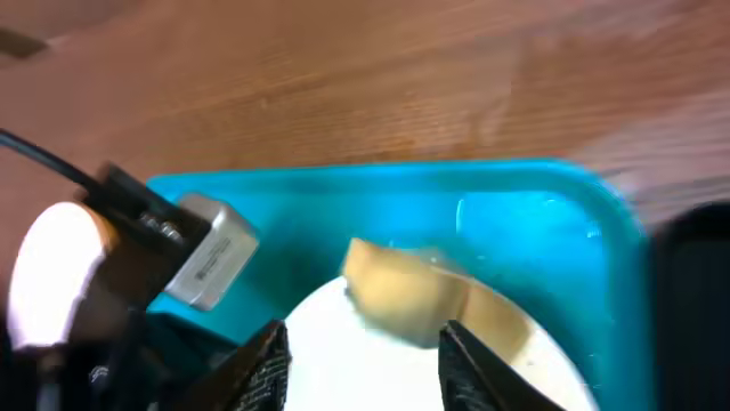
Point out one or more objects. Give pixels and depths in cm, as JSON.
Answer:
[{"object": "tan sponge", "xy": [399, 299], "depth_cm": 17.9}]

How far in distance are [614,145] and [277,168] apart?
0.739 ft

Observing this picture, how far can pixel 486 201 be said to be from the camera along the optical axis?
213mm

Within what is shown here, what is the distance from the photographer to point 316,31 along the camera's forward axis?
0.304 metres

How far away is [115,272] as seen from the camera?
0.150 meters

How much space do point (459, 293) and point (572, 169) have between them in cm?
8.5

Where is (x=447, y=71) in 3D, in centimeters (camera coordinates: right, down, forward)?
(5.6, -8.7, 24.2)

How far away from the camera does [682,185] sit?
0.573 feet

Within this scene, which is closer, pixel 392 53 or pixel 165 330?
pixel 165 330

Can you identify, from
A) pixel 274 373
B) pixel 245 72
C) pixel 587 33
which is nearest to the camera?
pixel 274 373

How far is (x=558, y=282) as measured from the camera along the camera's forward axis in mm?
189

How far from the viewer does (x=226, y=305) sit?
0.968 ft

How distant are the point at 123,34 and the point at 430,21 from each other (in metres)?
0.409

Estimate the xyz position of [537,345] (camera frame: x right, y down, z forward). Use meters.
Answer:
(0.075, 0.060, 0.156)

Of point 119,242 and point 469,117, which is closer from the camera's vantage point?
point 119,242

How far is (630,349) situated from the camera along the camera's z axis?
0.545 feet

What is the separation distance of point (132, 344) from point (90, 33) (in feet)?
1.767

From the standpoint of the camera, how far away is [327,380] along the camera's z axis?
8.53 inches
